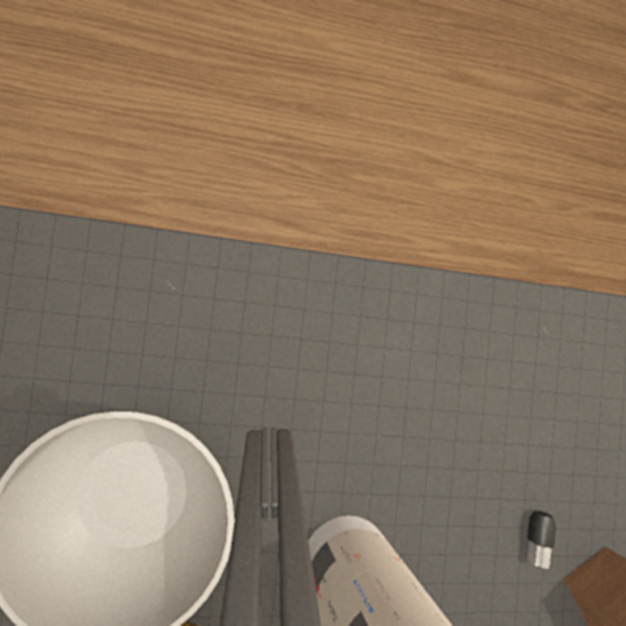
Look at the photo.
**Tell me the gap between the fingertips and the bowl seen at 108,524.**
16.5 centimetres

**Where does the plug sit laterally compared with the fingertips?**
19.7 centimetres to the right

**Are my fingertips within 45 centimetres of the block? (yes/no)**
yes

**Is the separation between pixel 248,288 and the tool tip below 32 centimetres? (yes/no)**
yes

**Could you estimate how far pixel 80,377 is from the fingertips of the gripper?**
15.5 centimetres

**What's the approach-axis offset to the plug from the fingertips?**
3.3 centimetres

